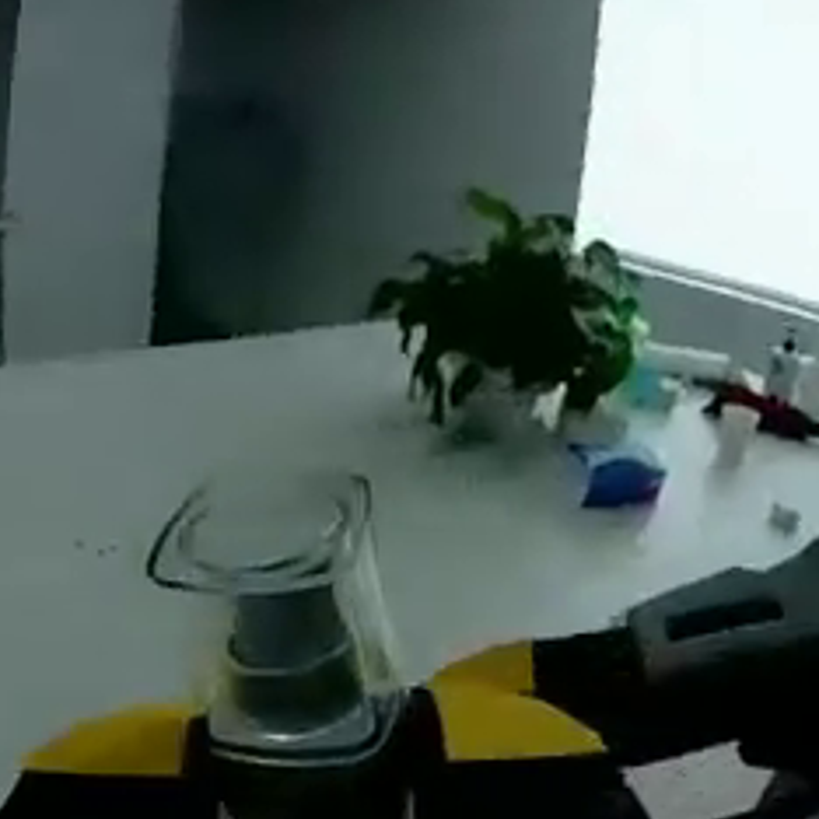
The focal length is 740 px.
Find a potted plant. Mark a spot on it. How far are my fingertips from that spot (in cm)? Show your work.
Where the fingertips would meet: pixel (293, 638), depth ≈ 12.4 cm
Potted plant: pixel (516, 320), depth ≈ 101.3 cm
Forward = object depth - fingertip depth = 101.3 - 12.4 = 88.9 cm
Right of the fingertips ≈ 29.5 cm
Down from the fingertips ≈ -9.6 cm
Distance = √(forward² + right² + down²) = √(88.9² + 29.5² + (-9.6)²) = 94.2 cm
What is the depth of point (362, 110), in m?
3.227
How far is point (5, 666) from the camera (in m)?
0.513
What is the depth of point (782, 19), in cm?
187.0
